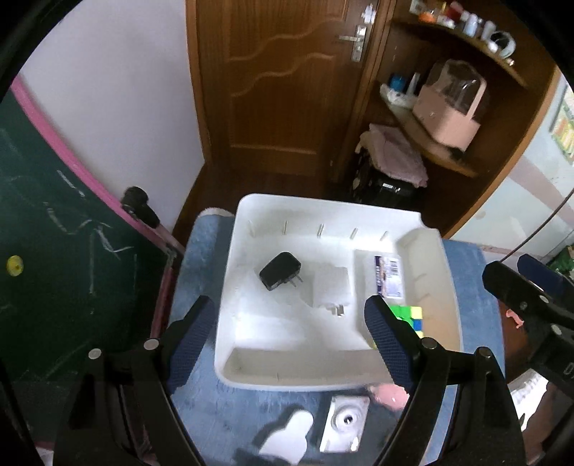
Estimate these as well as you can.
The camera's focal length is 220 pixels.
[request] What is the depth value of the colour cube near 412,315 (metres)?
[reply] 0.253 metres
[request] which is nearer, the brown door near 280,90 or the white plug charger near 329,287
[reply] the white plug charger
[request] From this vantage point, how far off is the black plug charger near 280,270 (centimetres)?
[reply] 31.0 centimetres
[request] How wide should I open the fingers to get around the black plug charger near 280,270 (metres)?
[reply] 0.042 metres
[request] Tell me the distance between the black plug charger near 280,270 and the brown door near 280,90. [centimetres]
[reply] 98.2 centimetres
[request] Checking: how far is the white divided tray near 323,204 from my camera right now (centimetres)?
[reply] 30.8 centimetres
